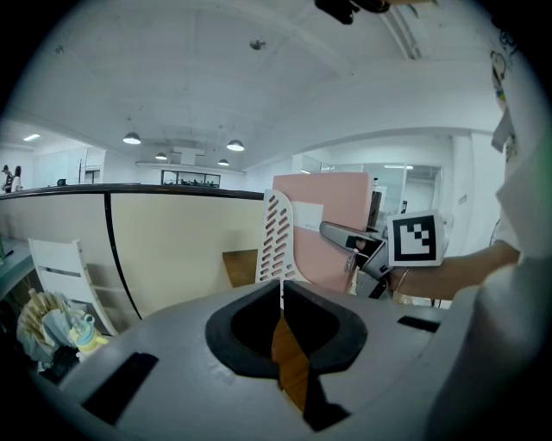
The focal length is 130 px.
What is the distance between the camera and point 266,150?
3875 mm

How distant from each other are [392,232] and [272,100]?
3.80m

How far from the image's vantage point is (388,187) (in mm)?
2742

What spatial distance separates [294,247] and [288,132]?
11.889 ft

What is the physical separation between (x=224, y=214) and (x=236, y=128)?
437.1cm

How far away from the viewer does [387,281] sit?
0.15m

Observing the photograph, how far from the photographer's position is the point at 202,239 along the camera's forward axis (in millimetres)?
515

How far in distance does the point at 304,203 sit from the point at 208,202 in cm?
41.9

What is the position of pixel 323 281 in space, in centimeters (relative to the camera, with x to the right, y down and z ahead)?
(9.1, 12.8, 24.1)

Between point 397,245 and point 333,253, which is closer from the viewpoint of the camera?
point 397,245

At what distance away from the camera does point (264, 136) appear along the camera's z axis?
393.4 cm

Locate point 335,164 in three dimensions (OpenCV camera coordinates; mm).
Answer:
(1884, -1801, 3922)

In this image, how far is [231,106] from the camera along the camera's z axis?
269.1cm

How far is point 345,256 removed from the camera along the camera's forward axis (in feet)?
0.69

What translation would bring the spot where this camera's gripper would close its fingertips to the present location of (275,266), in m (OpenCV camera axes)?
(-0.017, 0.076, 0.225)

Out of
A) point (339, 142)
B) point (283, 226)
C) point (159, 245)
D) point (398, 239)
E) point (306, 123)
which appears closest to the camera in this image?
point (398, 239)

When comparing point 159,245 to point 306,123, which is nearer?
point 159,245

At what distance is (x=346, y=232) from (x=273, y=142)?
159.94 inches

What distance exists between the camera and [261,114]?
3049 millimetres

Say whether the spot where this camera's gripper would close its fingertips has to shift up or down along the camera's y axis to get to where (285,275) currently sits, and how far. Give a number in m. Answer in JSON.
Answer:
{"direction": "down", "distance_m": 0.090}

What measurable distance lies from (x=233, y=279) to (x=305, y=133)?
10.517 feet

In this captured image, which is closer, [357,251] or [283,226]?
[357,251]

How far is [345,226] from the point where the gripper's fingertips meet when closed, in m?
0.15

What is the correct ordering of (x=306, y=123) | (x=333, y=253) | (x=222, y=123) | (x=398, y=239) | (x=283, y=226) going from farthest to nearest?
(x=222, y=123) → (x=306, y=123) → (x=283, y=226) → (x=333, y=253) → (x=398, y=239)

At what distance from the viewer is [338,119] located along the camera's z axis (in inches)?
77.41

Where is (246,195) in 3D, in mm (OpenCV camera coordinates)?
(-151, -105, 589)

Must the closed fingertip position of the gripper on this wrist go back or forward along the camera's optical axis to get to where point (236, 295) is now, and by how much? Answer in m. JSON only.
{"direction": "back", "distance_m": 0.034}
